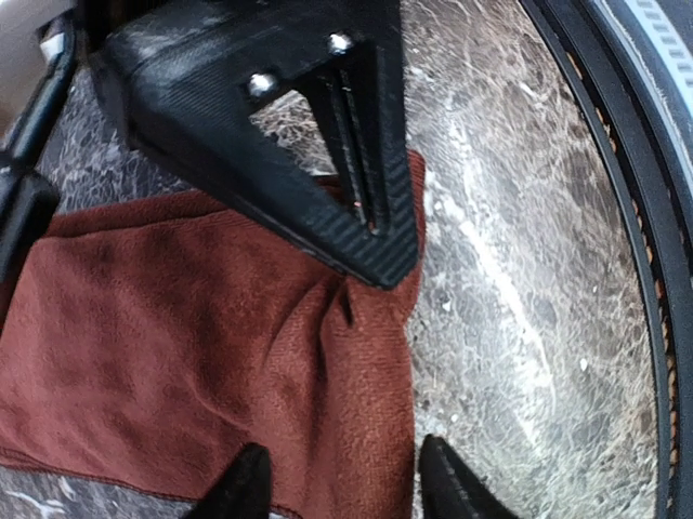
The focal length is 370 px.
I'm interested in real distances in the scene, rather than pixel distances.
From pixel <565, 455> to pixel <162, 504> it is twenty centimetres.
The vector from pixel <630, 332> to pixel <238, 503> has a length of seventeen centimetres.
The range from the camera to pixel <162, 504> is fifteen centimetres.
